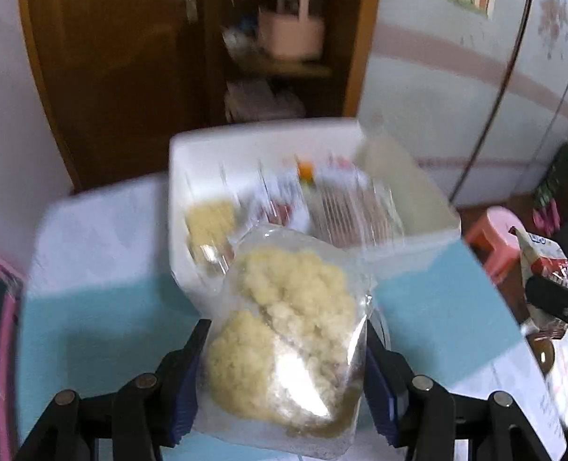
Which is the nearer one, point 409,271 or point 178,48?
point 409,271

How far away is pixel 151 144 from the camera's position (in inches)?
53.47

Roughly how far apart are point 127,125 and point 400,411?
1.540m

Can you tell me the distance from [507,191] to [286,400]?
2.134 metres

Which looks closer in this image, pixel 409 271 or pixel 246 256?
pixel 246 256

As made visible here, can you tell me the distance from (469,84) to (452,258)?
36.13 inches

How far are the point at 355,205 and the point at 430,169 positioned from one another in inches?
41.70

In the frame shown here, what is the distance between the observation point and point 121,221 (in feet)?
1.241

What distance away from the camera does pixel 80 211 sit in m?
0.387

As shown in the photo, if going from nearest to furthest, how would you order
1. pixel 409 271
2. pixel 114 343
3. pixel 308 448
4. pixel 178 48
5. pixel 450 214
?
pixel 308 448
pixel 114 343
pixel 450 214
pixel 409 271
pixel 178 48

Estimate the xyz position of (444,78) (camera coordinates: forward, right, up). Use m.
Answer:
(0.817, 0.570, 0.555)

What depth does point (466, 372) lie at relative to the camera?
256 mm

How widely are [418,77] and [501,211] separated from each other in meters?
0.725

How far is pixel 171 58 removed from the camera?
1074 mm

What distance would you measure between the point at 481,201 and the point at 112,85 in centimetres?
213.0

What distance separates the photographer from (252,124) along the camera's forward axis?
41.95 inches

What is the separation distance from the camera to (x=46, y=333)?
249 millimetres

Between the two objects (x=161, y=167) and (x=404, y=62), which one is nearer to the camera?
(x=404, y=62)

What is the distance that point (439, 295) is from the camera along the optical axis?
1.067ft

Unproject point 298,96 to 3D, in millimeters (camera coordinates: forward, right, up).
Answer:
(1113, 61, 559)

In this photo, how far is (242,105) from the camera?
105.1 cm

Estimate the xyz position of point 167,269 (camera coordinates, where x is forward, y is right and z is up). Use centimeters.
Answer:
(33.0, -14.2, -4.5)

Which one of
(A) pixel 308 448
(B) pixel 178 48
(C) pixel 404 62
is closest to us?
(A) pixel 308 448
